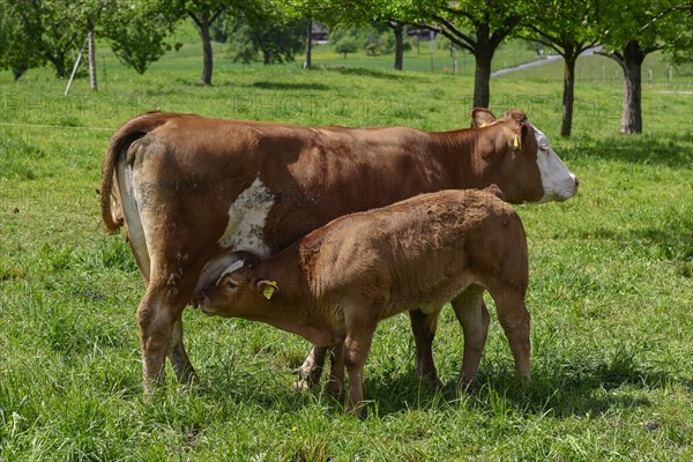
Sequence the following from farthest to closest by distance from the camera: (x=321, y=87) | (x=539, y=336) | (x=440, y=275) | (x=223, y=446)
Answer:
1. (x=321, y=87)
2. (x=539, y=336)
3. (x=440, y=275)
4. (x=223, y=446)

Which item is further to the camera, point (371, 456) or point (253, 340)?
point (253, 340)

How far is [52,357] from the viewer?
6430 mm

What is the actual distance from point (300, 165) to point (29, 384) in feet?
7.16

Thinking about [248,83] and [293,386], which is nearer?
[293,386]

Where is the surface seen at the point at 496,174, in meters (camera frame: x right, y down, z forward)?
(1.16, -0.44, 7.23)

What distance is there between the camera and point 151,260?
5801 millimetres

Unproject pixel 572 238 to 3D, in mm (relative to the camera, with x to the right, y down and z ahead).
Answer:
(2755, 92, 11344)

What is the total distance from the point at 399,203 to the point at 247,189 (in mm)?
1008

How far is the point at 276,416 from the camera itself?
18.1 feet

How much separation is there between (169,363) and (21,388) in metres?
1.17

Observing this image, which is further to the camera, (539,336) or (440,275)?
(539,336)

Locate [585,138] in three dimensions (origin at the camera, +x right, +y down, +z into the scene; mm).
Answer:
(5587, -2178, 21781)

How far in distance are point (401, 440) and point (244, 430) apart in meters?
0.91

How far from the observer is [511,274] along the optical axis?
6.09 metres

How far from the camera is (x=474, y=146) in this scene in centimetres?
714

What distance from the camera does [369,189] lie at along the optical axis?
6438mm

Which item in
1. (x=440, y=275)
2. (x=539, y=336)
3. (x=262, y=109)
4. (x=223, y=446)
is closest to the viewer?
(x=223, y=446)

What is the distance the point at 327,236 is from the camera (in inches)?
234

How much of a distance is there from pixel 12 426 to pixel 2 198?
26.1ft

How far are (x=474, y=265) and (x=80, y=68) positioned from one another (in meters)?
43.6

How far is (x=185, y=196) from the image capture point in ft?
18.8

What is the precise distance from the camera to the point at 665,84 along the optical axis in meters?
56.9
